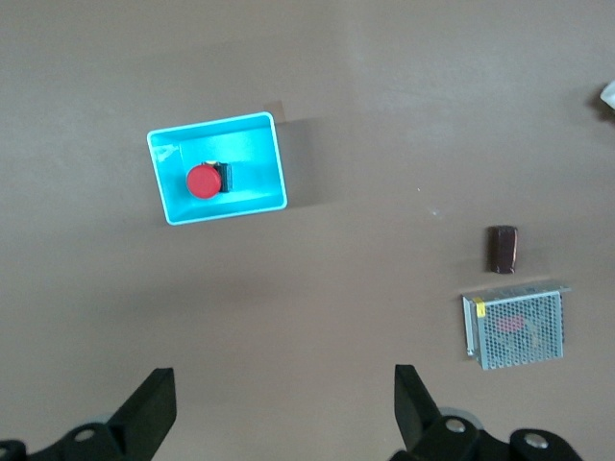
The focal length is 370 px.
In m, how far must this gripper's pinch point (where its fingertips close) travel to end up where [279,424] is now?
0.470

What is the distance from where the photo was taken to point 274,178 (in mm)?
488

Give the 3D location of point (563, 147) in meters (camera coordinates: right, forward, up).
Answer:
(0.325, 0.474, 0.112)

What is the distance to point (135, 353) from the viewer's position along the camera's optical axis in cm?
55.0

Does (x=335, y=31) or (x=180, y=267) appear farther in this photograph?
(x=180, y=267)

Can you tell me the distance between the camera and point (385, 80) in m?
0.461

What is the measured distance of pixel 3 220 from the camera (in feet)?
1.669

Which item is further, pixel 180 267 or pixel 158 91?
pixel 180 267

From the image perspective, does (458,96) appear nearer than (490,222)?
Yes

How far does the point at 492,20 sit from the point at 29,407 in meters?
0.850

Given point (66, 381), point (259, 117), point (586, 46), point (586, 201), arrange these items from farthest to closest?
point (66, 381) → point (586, 201) → point (586, 46) → point (259, 117)

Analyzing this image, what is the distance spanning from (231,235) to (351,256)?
166 millimetres

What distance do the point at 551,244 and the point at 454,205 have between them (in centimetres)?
14.7

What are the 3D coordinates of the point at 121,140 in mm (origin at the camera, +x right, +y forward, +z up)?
(-246, 482, 123)

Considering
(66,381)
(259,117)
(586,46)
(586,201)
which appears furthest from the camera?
(66,381)

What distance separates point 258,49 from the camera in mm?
455

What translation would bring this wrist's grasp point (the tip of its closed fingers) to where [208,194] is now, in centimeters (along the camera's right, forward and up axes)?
(-10.5, 25.4, 10.7)

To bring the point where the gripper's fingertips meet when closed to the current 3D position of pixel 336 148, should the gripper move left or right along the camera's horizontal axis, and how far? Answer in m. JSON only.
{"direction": "right", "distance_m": 0.044}

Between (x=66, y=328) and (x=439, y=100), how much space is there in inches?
24.00

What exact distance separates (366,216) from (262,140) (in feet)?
0.551

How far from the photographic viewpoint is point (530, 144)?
1.555 feet

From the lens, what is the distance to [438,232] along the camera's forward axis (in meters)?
0.502

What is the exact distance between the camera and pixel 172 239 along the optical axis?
510 mm

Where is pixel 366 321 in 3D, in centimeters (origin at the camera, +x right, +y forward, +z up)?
(8.0, 53.2, -12.4)

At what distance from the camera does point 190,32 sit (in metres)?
0.452

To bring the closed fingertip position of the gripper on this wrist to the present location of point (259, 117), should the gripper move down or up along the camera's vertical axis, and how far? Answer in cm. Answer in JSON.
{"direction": "up", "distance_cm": 19.3}

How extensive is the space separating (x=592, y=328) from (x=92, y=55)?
767 millimetres
